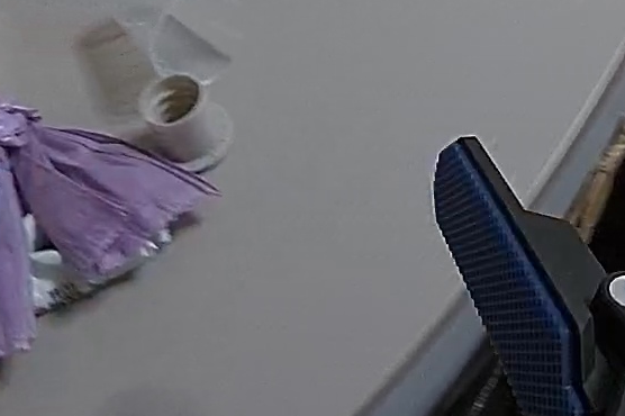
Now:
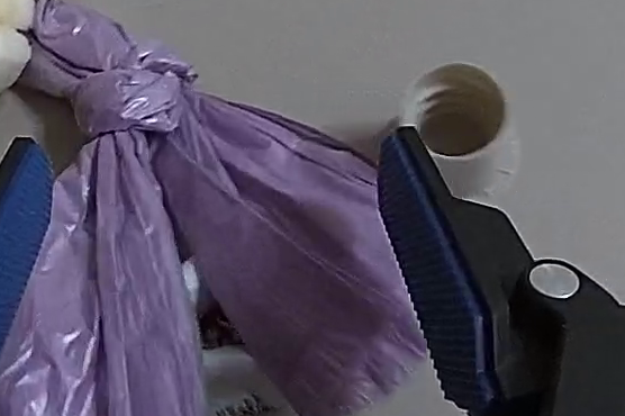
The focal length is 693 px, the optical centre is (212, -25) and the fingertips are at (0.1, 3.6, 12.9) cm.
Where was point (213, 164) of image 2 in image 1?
[44, 161]
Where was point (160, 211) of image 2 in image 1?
[10, 185]
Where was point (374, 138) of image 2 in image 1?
[139, 133]
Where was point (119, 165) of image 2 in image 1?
out of view
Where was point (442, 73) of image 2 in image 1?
[168, 83]
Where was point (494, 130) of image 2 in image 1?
[191, 107]
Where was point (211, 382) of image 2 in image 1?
[40, 274]
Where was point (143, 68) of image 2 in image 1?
[2, 112]
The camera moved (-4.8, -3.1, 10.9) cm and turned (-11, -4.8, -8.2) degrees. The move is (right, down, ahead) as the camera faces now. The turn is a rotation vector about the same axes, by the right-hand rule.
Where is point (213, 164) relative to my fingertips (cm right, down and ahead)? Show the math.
In image 1: (44, 161)
Lens distortion: small
With the camera's turn undone = (44, 161) rotated by (11, 4.8, 8.2) degrees = (94, 2)
Disparity in y = 2 − 164 = -162 px
Pixels from centre = 2 − (-25) = 27 px
Depth = (focal length × move down − pixels from centre × move ahead) / disparity = (693 × (-3.1) − 27 × 10.9) / (-162) = (-2148.3 − 294.3) / (-162) = -2442.6 / (-162) = 15.1 cm
Right of the camera = (x − centre x) × depth / focal length = (213 − 212) × 15.1 / 693 = 0.0 cm
Down from the camera = (y − centre y) × depth / focal length = (164 − (-25)) × 15.1 / 693 = 4.1 cm
From the fingertips = (right, down, depth) − fingertips = (0.0, 4.1, 15.1) − (0.1, 3.6, 12.9) = (-0.1, 0.5, 2.2) cm
Would the fingertips close on that exact spot? no
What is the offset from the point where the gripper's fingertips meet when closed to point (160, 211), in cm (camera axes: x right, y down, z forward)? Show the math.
In image 1: (10, 185)
Lens distortion: large, but it mostly cancels out here
With the camera's turn undone = (10, 185) rotated by (11, 4.8, 8.2) degrees = (60, 19)
Disparity in y = 19 − 211 = -192 px
Pixels from centre = 19 − (-25) = 44 px
Depth = (focal length × move down − pixels from centre × move ahead) / disparity = (693 × (-3.1) − 44 × 10.9) / (-192) = (-2148.3 − 479.6) / (-192) = -2627.9 / (-192) = 13.7 cm
Right of the camera ≈ -1.1 cm
Down from the camera ≈ 4.9 cm
From the fingertips = (right, down, depth) − fingertips = (-1.1, 4.9, 13.7) − (0.1, 3.6, 12.9) = (-1.2, 1.3, 0.8) cm
Would the fingertips close on that exact spot? maybe
